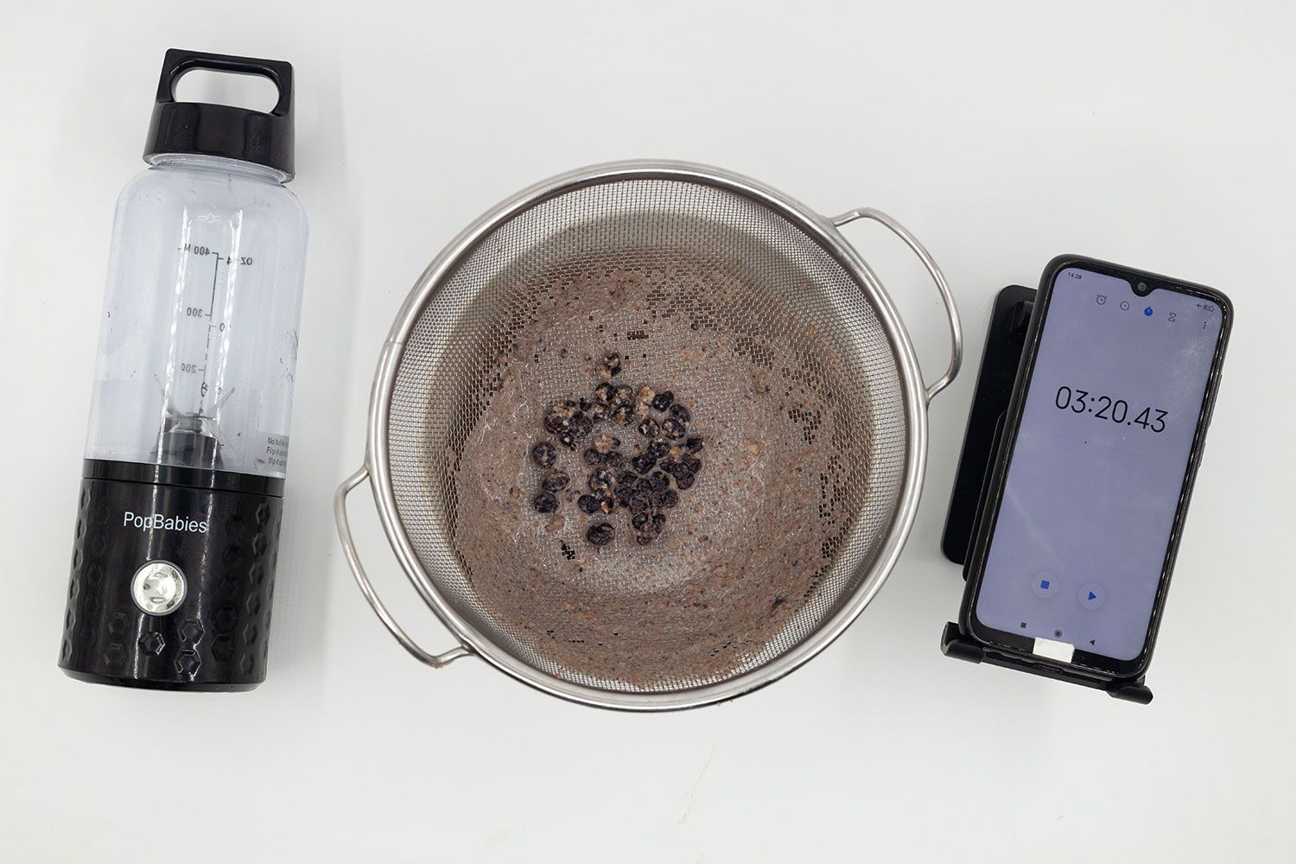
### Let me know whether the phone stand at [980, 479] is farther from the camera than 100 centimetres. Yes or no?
no

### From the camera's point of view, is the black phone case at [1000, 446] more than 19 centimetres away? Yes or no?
yes

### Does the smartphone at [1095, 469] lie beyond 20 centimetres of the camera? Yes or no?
yes

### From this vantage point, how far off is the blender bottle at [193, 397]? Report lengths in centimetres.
44.4

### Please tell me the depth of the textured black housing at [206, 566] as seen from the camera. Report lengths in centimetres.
42.1

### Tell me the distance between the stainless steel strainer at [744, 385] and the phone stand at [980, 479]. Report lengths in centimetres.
10.5

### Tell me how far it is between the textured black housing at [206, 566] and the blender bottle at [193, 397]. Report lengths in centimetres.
6.9

